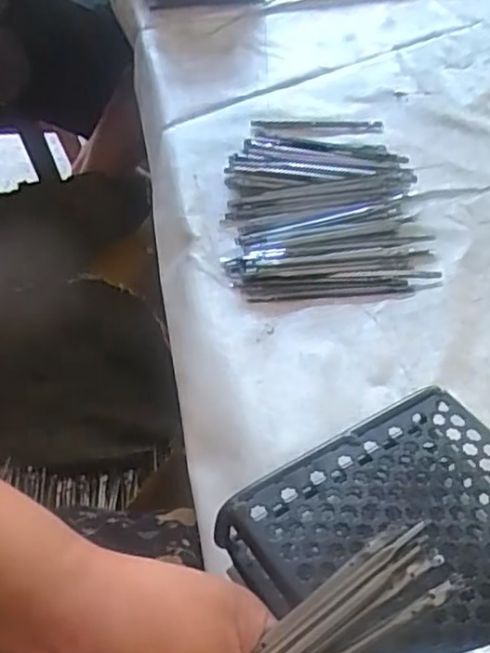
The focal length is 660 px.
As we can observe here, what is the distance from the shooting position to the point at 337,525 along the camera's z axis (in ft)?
0.979

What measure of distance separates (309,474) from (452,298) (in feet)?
0.857

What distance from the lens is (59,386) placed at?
3.114 feet

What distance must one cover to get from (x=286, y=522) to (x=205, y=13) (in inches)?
28.38

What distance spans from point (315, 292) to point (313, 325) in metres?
0.035

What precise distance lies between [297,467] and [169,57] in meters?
0.583

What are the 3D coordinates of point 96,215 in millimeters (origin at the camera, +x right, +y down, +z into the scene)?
(-229, -169, 1061)

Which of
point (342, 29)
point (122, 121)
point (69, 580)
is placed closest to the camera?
point (69, 580)

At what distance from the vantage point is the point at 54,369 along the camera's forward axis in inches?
37.12

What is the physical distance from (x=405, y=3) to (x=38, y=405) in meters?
0.733

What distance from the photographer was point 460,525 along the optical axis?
0.300 metres

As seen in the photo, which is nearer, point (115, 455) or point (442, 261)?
point (442, 261)

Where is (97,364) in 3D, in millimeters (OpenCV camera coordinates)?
(-205, 55, 929)

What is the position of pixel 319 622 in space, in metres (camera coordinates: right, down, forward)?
(0.030, 0.118, 0.251)

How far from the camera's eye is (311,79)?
2.441ft

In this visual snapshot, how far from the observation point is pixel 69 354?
0.931 metres

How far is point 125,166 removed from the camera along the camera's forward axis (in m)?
1.313

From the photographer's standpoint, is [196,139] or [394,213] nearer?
[394,213]

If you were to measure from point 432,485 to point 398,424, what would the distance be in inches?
1.61

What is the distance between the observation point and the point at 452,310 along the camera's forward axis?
51.1 cm

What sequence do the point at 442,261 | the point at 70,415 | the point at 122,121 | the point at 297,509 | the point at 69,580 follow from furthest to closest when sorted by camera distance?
the point at 122,121, the point at 70,415, the point at 442,261, the point at 297,509, the point at 69,580

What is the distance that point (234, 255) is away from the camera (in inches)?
22.00

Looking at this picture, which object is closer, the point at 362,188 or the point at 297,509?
the point at 297,509
